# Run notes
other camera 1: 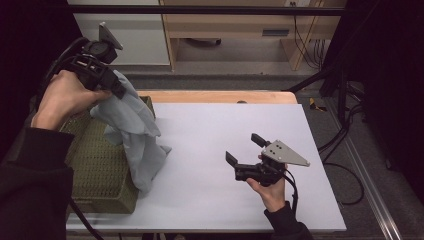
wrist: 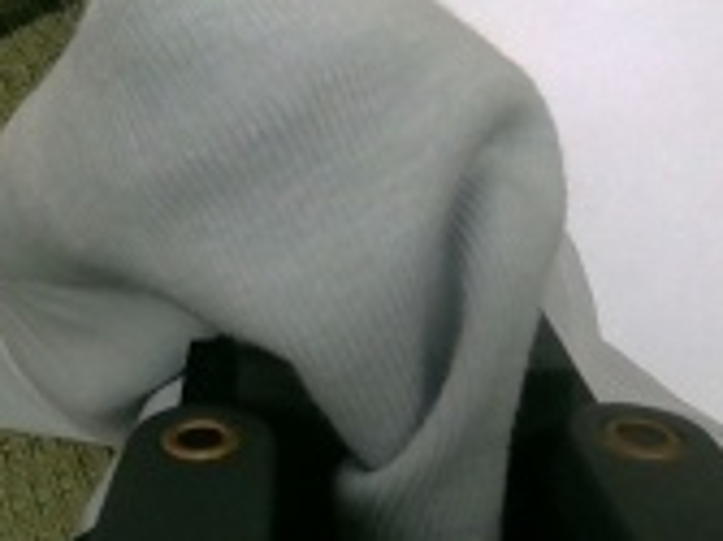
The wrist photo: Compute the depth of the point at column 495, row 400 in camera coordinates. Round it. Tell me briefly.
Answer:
Around 8 cm.
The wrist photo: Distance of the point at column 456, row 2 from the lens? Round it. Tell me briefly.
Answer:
Looks like 43 cm.
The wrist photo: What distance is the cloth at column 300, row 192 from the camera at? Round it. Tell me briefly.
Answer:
Estimated at 8 cm.
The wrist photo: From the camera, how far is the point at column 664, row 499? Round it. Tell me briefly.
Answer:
7 cm from the camera.
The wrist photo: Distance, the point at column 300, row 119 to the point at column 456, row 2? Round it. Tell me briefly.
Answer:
37 cm
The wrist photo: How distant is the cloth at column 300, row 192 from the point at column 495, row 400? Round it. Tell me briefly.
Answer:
My estimate is 2 cm.
